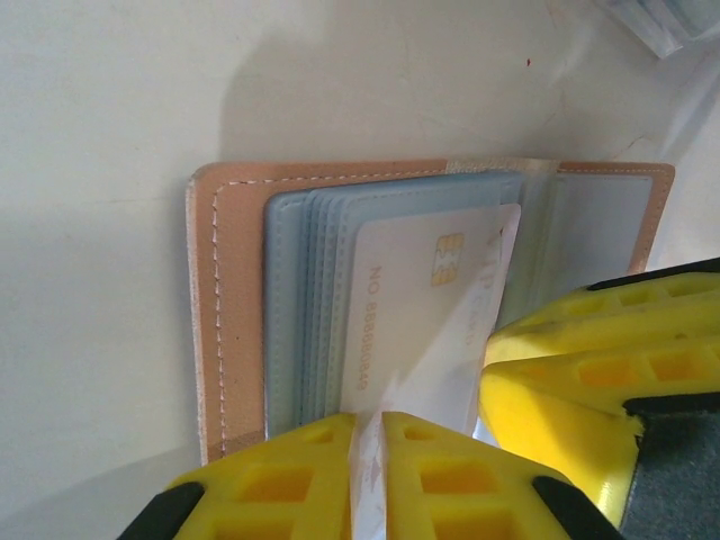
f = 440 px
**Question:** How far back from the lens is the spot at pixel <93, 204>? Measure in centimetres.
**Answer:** It's about 6.1 cm away.

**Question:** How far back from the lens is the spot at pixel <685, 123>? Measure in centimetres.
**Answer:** It's about 18.9 cm away.

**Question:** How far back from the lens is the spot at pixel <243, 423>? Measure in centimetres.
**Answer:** It's about 8.2 cm away.

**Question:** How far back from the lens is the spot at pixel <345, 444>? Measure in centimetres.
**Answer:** It's about 7.6 cm away.

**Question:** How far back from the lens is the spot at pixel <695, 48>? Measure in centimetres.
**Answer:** It's about 17.1 cm away.

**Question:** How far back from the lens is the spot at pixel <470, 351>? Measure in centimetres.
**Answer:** It's about 11.5 cm away.

